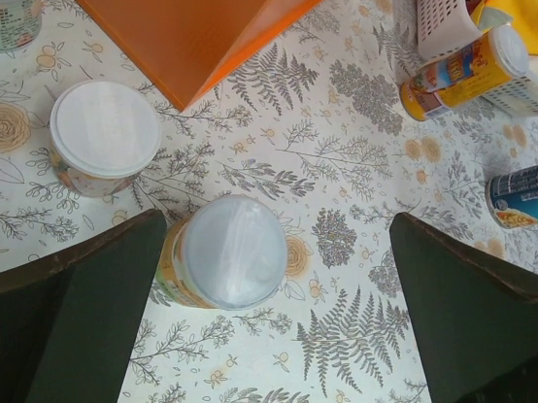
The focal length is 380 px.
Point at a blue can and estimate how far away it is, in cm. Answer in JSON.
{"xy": [537, 190], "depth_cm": 51.4}
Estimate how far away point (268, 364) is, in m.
0.326
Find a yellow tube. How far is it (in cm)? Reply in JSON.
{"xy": [466, 68], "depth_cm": 44.8}
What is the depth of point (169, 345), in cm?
28.9
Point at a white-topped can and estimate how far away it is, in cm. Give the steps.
Location: (231, 251)
Endpoints: (189, 216), (260, 302)
Size in pixels = sqrt((260 - 189)**2 + (302 - 216)**2) = 112 px
Actual size ~ 7.3 cm
Depth = focal length * actual size / size in pixels = 380 * 7.3 / 112 = 24.8 cm
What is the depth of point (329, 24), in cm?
49.4
